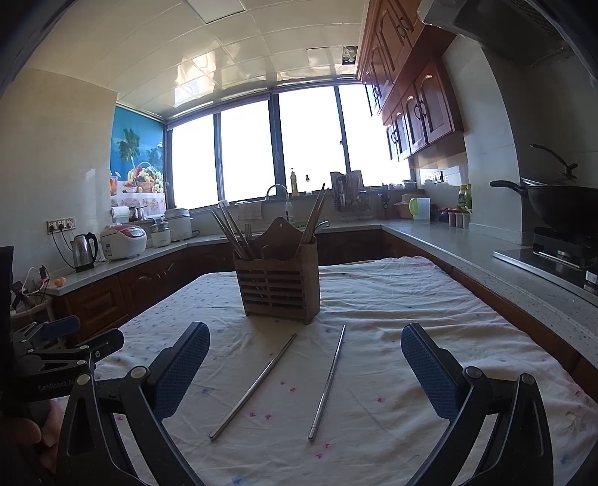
Give the 3D distance separating the clothed worktop at pixel column 411, row 299 and the spot at column 143, row 166. Around 253cm, point to point.
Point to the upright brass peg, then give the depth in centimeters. I can't answer that: there isn't an upright brass peg in the photo.
Locate the wooden holder with one point. column 279, row 284
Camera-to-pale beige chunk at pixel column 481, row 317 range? This image doesn't seem to have a pale beige chunk in it.
